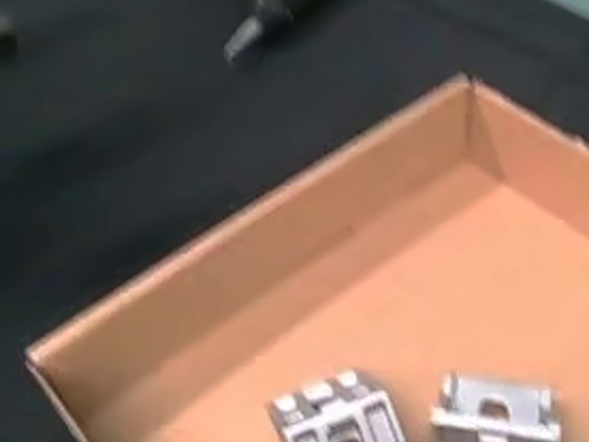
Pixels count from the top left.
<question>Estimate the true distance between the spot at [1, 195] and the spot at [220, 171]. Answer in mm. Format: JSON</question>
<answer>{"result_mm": 100}</answer>
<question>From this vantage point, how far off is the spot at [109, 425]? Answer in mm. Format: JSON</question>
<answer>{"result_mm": 293}</answer>
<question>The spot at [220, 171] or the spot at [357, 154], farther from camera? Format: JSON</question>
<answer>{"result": "spot at [220, 171]"}</answer>
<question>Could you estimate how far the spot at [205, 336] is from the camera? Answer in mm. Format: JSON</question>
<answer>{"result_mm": 314}</answer>
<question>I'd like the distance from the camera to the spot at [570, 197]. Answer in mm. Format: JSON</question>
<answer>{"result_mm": 325}</answer>
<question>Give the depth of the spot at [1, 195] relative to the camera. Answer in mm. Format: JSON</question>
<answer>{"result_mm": 379}</answer>
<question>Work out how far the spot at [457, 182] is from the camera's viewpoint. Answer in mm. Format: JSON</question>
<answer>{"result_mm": 357}</answer>
